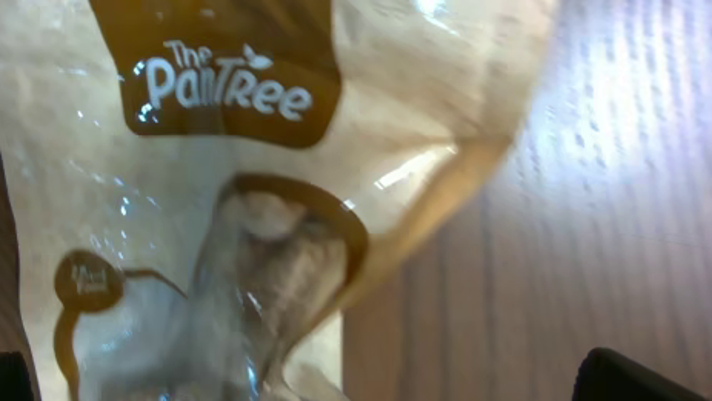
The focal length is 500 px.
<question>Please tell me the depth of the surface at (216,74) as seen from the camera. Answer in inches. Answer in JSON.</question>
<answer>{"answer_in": 5.0}</answer>
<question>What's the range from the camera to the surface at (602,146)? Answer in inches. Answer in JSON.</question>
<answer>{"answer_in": 6.5}</answer>
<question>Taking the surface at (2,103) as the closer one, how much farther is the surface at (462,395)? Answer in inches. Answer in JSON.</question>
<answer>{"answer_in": 2.3}</answer>
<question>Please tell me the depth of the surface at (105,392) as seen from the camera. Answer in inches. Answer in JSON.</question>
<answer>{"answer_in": 6.5}</answer>
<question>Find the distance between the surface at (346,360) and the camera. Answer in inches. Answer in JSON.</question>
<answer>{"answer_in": 7.3}</answer>
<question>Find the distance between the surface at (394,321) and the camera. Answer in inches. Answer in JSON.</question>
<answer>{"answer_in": 7.2}</answer>
